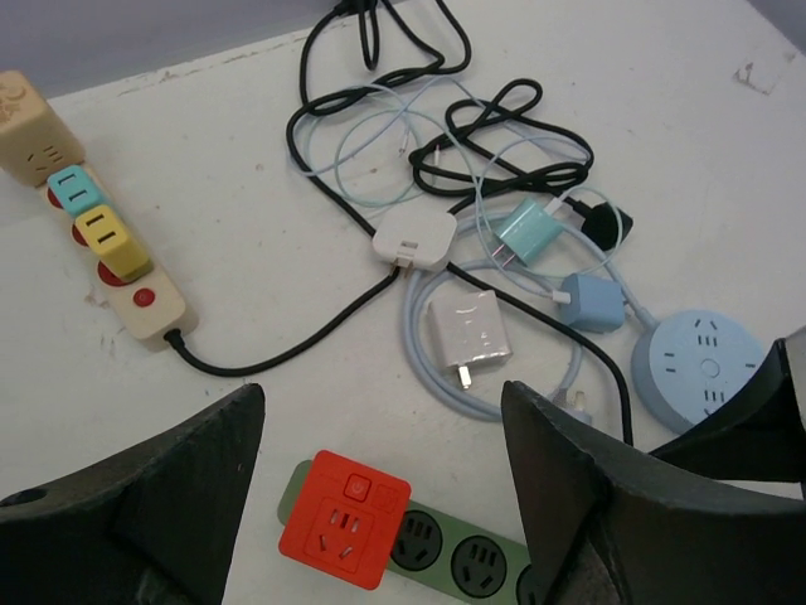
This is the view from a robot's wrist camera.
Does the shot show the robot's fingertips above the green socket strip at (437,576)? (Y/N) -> Y
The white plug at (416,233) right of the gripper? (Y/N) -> Y
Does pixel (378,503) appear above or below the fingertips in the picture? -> below
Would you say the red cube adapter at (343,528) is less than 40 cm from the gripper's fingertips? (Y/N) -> Y
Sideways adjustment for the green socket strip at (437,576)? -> 2.5 cm to the right
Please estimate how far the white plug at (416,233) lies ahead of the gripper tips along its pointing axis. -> ~23.9 cm
